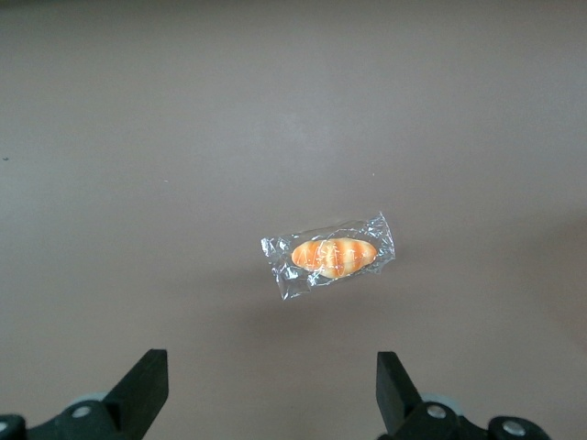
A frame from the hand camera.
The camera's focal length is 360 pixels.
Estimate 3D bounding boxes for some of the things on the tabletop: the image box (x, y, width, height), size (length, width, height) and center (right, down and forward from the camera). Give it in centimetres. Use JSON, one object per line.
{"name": "plastic wrapped bread", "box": [261, 213, 134, 87], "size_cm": [20.4, 10.2, 3.0], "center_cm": [6.1, 5.7, 56.9]}

